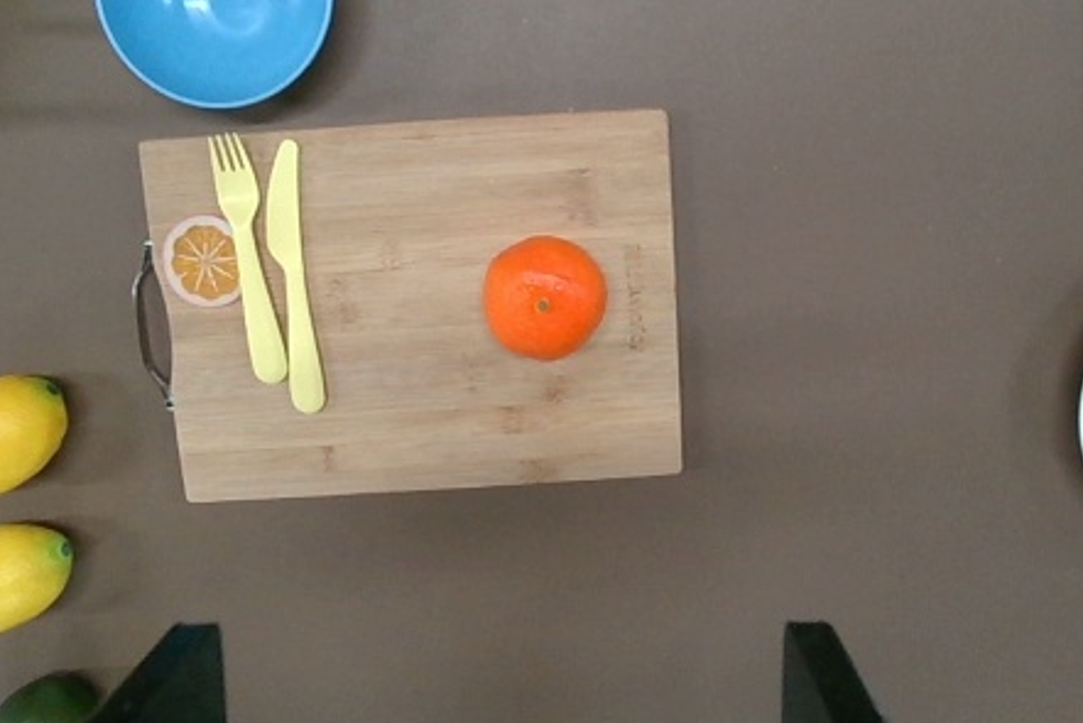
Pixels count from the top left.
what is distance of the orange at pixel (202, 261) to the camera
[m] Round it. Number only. 0.59
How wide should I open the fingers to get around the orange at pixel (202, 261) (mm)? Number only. 44
